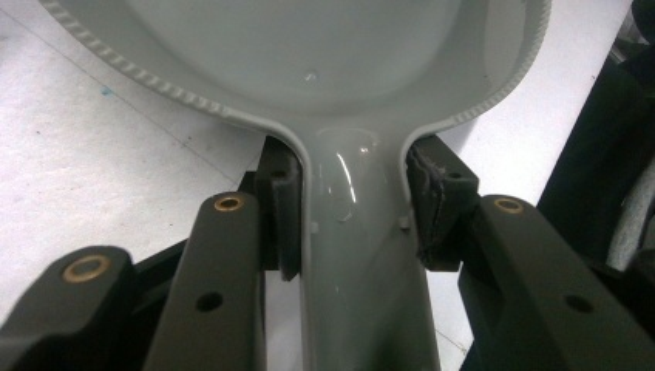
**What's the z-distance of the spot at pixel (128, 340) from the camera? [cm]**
about 6.0 centimeters

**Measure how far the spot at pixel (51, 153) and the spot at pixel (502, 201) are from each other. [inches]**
about 5.0 inches

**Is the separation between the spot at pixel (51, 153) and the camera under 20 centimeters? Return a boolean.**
true

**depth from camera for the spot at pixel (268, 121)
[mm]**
about 87 millimeters

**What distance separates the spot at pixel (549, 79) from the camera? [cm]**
about 16.1 centimeters

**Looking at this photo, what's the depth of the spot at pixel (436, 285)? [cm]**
about 12.6 centimeters

